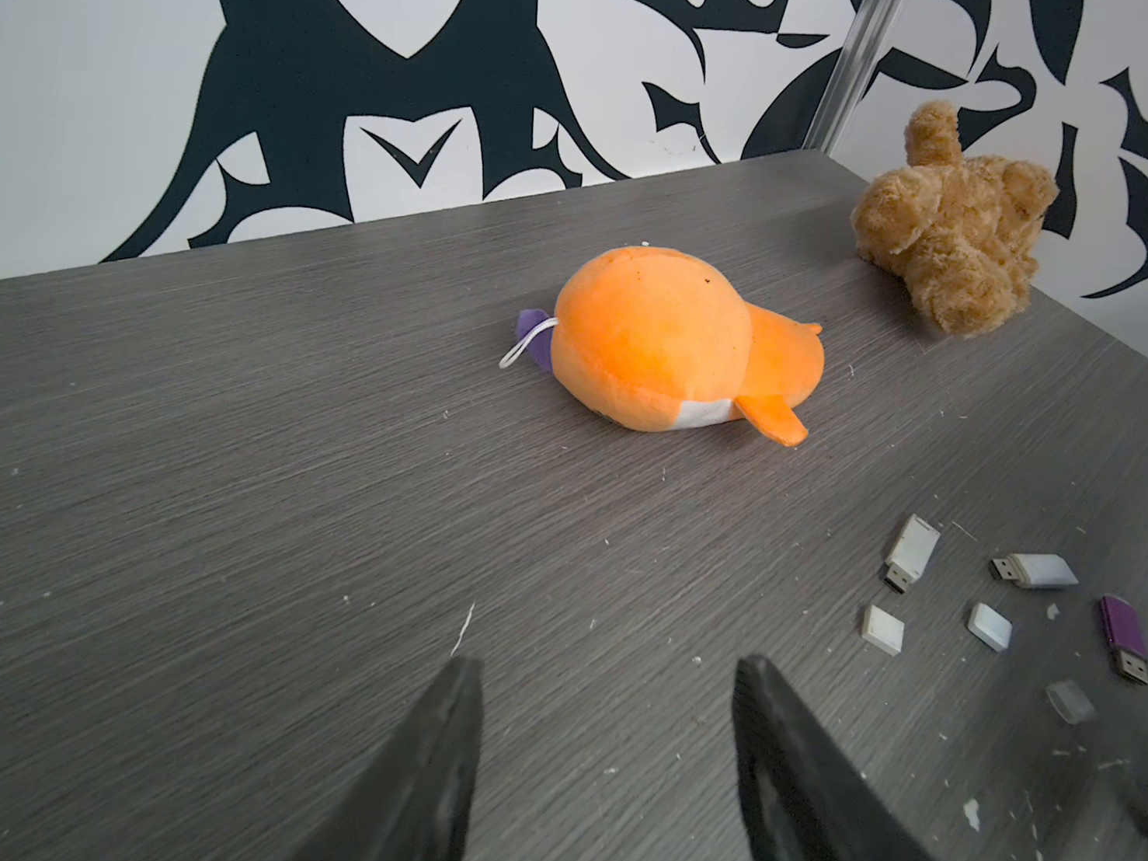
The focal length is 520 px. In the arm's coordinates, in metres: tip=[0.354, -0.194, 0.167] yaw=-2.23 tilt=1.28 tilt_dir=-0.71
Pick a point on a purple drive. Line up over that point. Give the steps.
Purple drive: pixel (1123, 639)
Going straight down, the gripper lands at: (535, 841)
Offset right in the image: about 0.328 m
Offset up in the image: about 0.089 m
Image right, in the arm's axes = (cos(yaw), sin(yaw)) = (cos(-2.23), sin(-2.23)) = (-0.612, -0.790)
Image up, in the arm's axes = (-sin(yaw), cos(yaw)) = (0.790, -0.612)
Move = offset right * image right + offset up * image up = 0.328 * (-0.612, -0.790) + 0.089 * (0.790, -0.612) = (-0.130, -0.314) m
Target = tip + move = (0.354, -0.194) + (-0.130, -0.314) = (0.224, -0.508) m
Length of the move = sqrt((-0.130)^2 + (-0.314)^2) = 0.340 m
Already lined up (within 0.02 m)? 0.340 >= 0.02, so no
